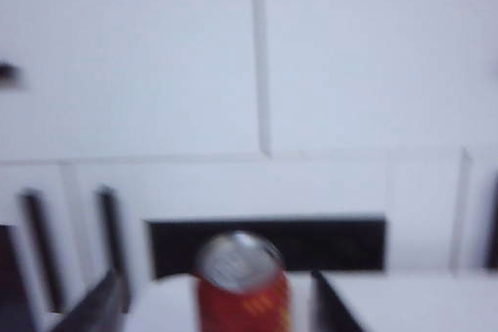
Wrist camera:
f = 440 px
> What's the approach distance from the fingertips to the can? Tell me briefly.
The approach depth from the fingertips to the can is about 109 millimetres.
